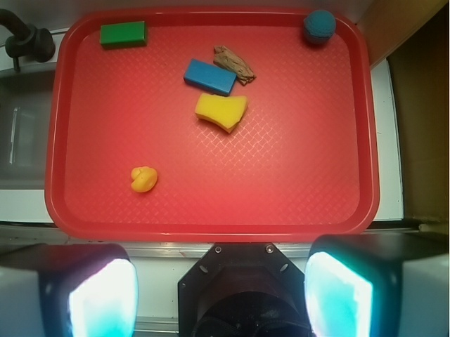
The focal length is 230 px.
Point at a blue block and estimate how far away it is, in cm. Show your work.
Location: (209, 77)
Opposite edges: (187, 69), (232, 86)
Apparent size = √((232 − 187)² + (86 − 69)²) = 48 px
True size ≈ 5.9 cm
Distance from the camera = focal length × true size ÷ apparent size = 230 × 5.9 ÷ 48 = 28.3 cm
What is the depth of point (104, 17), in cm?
30.0
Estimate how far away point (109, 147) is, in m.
0.295
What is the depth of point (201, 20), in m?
0.306
